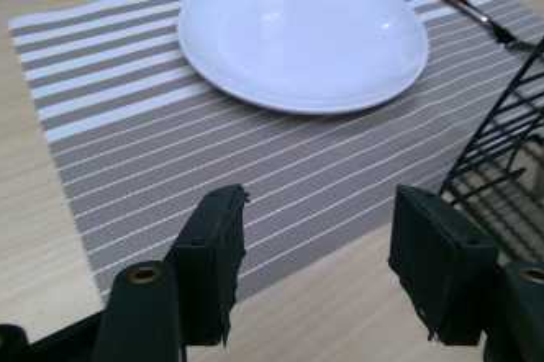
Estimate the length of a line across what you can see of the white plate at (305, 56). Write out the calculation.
Real size ≈ 18.2 cm
Edge pixels: (185, 57), (426, 57)
Size in the image = 426 - 185 = 241 px
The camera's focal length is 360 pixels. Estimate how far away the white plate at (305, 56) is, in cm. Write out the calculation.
Distance from the camera = focal length * real size / size in the image = 360 * 18.2 / 241 = 27.2 cm
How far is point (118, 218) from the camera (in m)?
0.202
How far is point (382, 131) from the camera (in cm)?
25.2
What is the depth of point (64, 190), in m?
0.210
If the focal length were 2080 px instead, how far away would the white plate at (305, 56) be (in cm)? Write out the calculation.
Distance from the camera = focal length * real size / size in the image = 2080 * 18.2 / 241 = 157.1 cm
